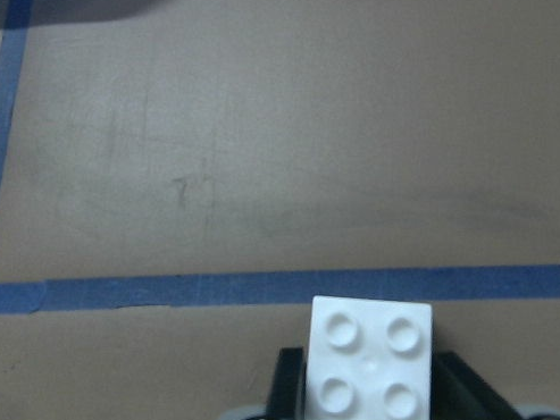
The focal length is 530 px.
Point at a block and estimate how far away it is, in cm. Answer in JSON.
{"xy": [368, 362], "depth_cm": 13.6}
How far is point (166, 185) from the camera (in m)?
0.18
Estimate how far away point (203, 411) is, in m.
0.15
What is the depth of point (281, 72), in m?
0.19
